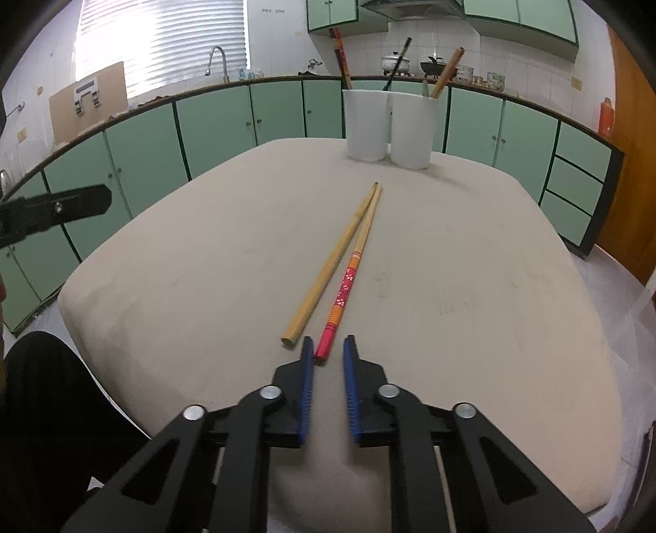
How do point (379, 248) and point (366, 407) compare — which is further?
point (379, 248)

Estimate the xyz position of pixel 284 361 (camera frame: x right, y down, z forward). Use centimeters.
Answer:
(-2.3, 4.4, 12.6)

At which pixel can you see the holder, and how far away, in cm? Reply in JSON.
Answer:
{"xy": [411, 131], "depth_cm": 32.3}

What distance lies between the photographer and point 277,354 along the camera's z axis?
13.0cm

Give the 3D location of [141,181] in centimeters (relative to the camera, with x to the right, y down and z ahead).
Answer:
(-107.4, -56.0, 107.6)

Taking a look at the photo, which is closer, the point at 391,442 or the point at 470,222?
the point at 391,442

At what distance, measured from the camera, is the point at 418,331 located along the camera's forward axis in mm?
137

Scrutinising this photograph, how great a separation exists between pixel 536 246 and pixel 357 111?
0.32m

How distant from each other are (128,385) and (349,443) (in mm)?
134

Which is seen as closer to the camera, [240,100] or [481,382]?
[481,382]

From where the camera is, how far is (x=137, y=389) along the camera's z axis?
4.21 inches

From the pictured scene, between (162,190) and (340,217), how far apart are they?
1477mm

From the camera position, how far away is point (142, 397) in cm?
10.4

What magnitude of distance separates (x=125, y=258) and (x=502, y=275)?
364mm

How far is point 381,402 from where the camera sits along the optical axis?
7.5cm

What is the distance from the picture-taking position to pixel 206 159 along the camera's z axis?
1.30m

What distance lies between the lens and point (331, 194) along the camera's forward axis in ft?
0.91

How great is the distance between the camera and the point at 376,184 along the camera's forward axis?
0.28 meters
